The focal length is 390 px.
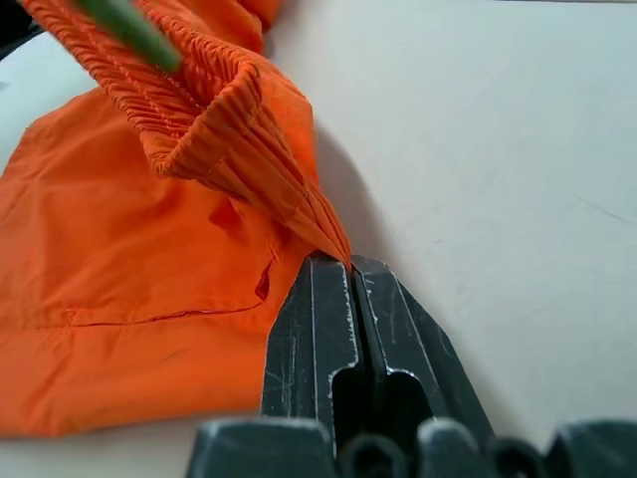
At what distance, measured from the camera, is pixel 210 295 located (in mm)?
140

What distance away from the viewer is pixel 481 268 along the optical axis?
0.122 meters

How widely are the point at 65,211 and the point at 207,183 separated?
0.547 feet

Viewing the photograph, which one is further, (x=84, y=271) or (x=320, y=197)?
(x=84, y=271)

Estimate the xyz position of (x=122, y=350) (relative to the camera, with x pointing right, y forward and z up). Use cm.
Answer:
(-6.9, 14.2, -4.1)

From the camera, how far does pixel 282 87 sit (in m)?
0.133

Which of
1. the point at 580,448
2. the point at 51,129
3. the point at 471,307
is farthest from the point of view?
the point at 51,129

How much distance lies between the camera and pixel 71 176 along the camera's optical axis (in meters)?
0.218

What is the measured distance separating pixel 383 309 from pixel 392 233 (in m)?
0.073

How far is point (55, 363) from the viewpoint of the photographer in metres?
0.150

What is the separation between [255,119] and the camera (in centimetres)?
7.1

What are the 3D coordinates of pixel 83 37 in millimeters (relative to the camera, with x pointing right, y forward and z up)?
(-53, 90, 47)

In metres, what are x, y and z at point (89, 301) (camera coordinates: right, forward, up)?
(-0.094, 0.163, -0.027)

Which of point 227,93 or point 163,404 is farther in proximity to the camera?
point 163,404

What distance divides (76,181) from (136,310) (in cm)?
10.7

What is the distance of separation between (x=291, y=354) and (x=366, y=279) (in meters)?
0.021

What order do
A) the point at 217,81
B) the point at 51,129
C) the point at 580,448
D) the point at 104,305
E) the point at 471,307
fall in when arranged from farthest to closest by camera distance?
1. the point at 51,129
2. the point at 104,305
3. the point at 471,307
4. the point at 217,81
5. the point at 580,448

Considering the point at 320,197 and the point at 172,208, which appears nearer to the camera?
the point at 320,197

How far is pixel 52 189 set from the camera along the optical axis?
21.6 centimetres

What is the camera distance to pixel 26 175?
0.241 meters

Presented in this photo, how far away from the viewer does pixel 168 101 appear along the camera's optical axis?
0.272 ft

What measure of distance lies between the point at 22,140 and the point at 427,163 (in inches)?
10.80

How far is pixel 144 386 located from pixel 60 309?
67mm
